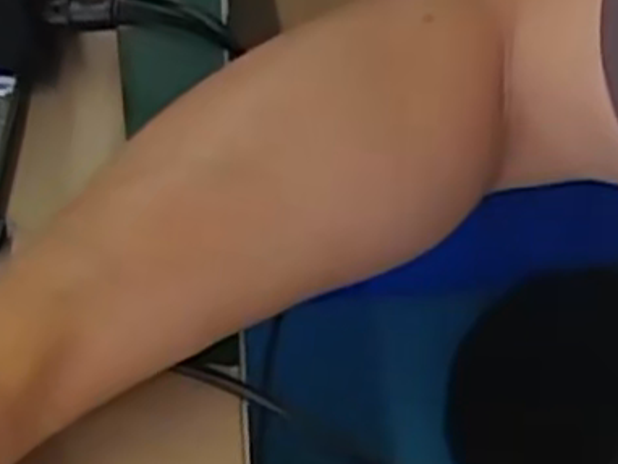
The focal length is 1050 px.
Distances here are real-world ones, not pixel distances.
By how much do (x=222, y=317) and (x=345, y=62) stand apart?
0.323 feet

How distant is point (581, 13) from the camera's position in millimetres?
392

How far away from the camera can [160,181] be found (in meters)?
0.34

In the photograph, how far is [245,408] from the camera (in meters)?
0.37

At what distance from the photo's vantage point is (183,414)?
1.189ft

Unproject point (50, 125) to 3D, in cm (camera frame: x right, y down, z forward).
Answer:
(-11.1, -4.6, 44.3)

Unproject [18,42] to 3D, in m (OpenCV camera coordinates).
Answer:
(-0.122, -0.080, 0.430)

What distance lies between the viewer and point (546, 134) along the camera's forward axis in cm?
39.7

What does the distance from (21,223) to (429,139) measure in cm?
16.0

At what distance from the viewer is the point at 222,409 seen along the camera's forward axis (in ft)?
1.20

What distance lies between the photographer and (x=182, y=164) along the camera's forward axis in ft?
1.13

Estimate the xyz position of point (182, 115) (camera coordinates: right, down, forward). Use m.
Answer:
(-0.043, -0.040, 0.356)

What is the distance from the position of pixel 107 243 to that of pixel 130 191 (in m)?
0.02

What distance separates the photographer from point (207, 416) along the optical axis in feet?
1.19

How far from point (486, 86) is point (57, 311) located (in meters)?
0.18

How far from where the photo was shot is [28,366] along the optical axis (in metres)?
0.30

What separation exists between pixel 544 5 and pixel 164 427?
202mm
